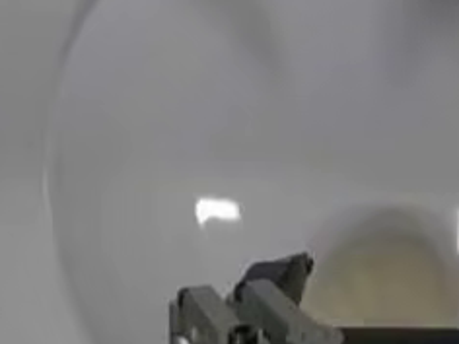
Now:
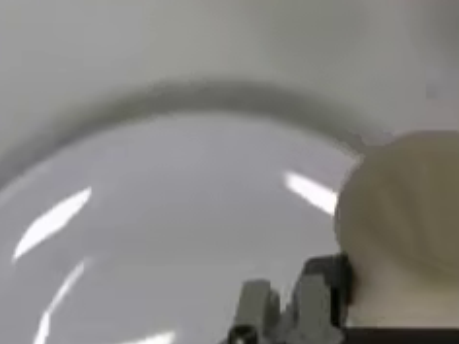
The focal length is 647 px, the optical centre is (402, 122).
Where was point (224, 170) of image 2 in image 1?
out of view
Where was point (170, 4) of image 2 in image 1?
out of view
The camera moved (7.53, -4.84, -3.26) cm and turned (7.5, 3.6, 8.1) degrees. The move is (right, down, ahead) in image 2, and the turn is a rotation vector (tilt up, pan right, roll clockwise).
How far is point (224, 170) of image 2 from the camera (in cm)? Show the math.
Match in image 1: out of view, so can't triangulate
Estimated depth ≈ 36.4 cm
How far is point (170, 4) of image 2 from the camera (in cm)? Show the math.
Match in image 1: out of view, so can't triangulate
Estimated depth ≈ 37.4 cm
